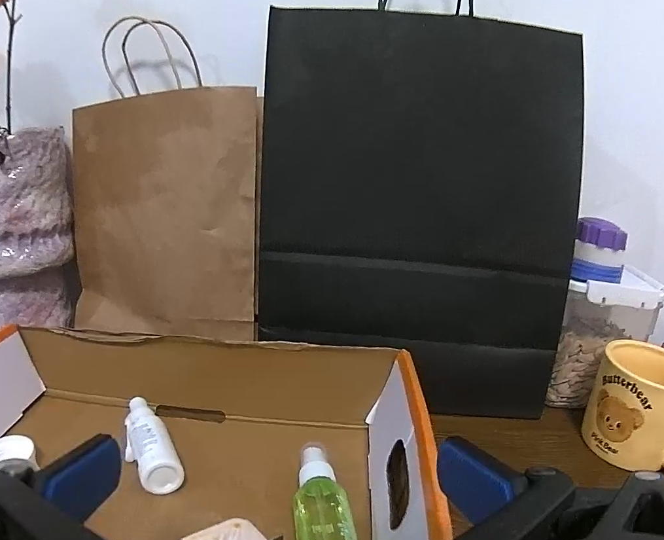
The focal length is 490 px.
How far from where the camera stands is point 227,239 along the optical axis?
43.8cm

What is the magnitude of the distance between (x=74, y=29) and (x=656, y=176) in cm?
67.6

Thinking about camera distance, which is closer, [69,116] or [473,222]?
[473,222]

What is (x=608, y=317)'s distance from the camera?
0.378 meters

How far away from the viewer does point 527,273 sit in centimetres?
37.1

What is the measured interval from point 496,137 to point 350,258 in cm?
15.1

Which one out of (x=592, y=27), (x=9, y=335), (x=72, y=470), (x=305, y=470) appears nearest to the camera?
(x=72, y=470)

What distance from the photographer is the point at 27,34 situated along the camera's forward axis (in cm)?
46.2

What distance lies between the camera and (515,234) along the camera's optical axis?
1.198 ft

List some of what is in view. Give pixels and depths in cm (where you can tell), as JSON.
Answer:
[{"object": "bear mug", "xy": [646, 409], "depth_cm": 30.3}, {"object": "white spray bottle", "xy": [152, 445], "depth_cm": 28.4}, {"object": "white cap", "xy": [8, 451], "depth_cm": 26.7}, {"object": "clear container", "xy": [607, 337]}, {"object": "green spray bottle", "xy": [326, 514], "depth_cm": 24.4}]

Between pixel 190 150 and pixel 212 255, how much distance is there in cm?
10.1

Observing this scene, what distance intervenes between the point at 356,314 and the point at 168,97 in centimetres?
26.7

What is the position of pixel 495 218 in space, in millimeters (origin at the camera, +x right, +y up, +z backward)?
(128, 42, -366)

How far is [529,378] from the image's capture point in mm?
388

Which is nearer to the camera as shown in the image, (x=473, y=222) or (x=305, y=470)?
(x=305, y=470)

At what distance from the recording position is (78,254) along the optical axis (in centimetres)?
47.9

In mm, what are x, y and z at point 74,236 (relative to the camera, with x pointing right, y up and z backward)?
(-277, 42, -475)

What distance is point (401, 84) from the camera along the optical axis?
1.160 ft
